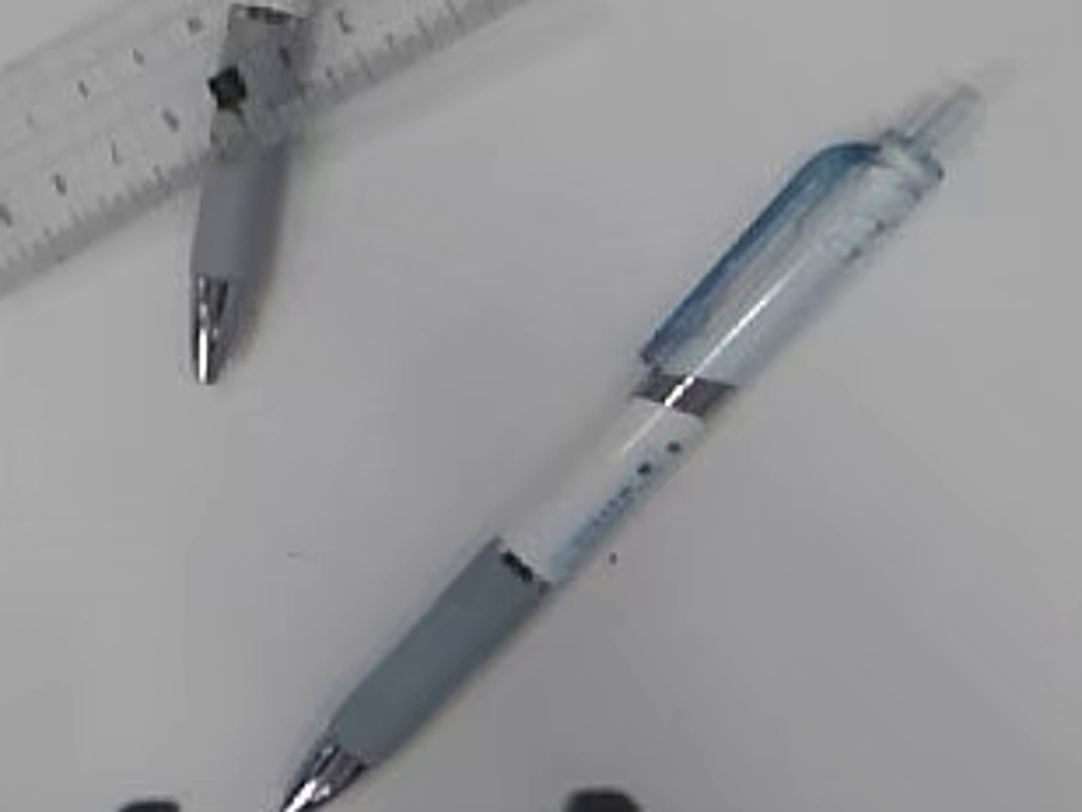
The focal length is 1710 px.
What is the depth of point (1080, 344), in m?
0.256
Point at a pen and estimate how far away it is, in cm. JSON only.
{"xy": [866, 187], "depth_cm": 24.9}
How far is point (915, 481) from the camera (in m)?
0.261
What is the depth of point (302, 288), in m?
0.267
